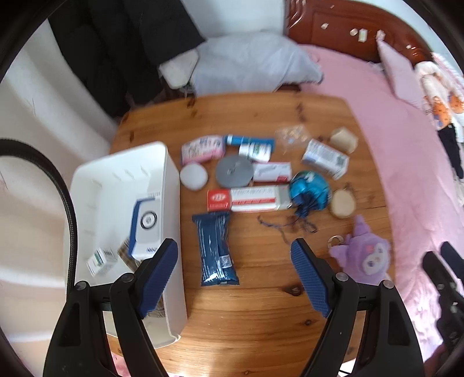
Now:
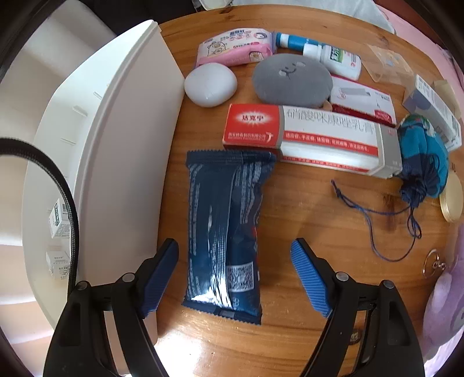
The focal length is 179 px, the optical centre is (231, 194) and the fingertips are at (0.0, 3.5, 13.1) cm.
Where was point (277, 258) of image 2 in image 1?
[240, 254]
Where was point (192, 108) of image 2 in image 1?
[186, 190]
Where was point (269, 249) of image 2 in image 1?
[235, 251]
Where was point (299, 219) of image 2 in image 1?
[245, 236]
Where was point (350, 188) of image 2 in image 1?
[268, 218]
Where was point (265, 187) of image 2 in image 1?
[228, 225]
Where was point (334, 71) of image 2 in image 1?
[255, 160]
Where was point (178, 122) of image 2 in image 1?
[180, 198]
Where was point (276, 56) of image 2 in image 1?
[225, 159]
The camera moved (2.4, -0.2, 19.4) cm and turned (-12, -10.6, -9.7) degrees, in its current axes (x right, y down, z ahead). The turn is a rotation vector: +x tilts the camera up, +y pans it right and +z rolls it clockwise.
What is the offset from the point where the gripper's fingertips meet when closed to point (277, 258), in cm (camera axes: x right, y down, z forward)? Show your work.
Match in image 1: (240, 254)
Lens distortion: small
Without the rotation = (240, 254) rotated by (12, 10.6, 9.7) degrees = (266, 219)
Disparity in y = 219 - 258 = -39 px
Pixels from centre = 219 - 194 = 25 px
Depth = (focal length × move down - pixels from centre × move ahead) / disparity = (179 × (-0.2) - 25 × 19.4) / (-39) = (-35.8 - 485) / (-39) = -520.8 / (-39) = 13.4 cm
Right of the camera ≈ 3.7 cm
Down from the camera ≈ 5.2 cm
Offset = (right, down, depth) - fingertips = (3.7, 5.2, 13.4) - (0.0, 3.5, 13.1) = (3.7, 1.7, 0.3) cm
Between the fingers? maybe
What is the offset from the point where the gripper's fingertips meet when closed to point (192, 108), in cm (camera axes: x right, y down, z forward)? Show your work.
Match in image 1: (186, 190)
Lens distortion: too large to triangulate
Estimated depth ≈ 19.0 cm
Right of the camera ≈ -4.6 cm
Down from the camera ≈ -10.2 cm
Offset = (right, down, depth) - fingertips = (-4.6, -10.2, 19.0) - (0.0, 3.5, 13.1) = (-4.6, -13.7, 5.9) cm
Between the fingers? no
